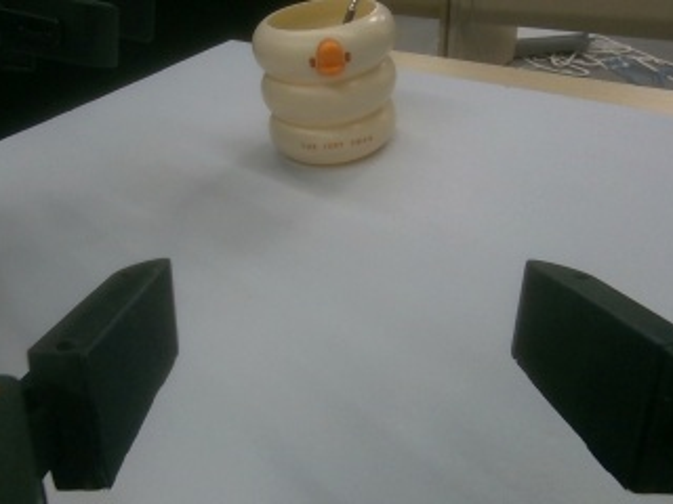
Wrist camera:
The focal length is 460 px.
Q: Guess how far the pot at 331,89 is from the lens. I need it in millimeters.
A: The picture puts the pot at 331,89 at a depth of 310 mm.
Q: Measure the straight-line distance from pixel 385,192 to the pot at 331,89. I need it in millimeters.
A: From pixel 385,192 to the pot at 331,89 it is 80 mm.
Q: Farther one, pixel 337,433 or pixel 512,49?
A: Measured from the camera, the farther of pixel 337,433 and pixel 512,49 is pixel 512,49.
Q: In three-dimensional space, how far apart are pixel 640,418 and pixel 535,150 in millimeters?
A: The estimated distance from pixel 535,150 to pixel 640,418 is 307 mm.
